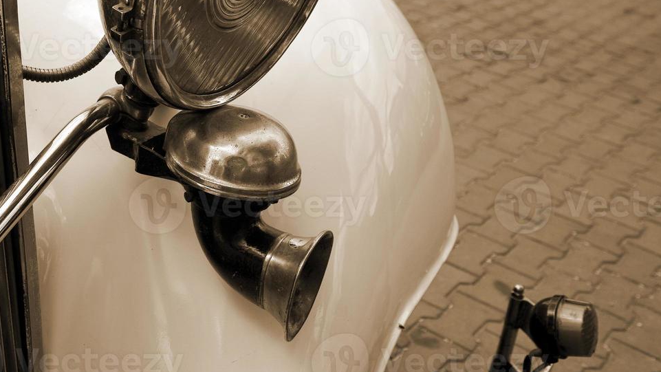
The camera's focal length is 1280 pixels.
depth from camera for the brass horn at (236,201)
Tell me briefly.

Depth: 99.1 centimeters.

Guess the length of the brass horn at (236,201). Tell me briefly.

About 18.1 centimeters, I think.

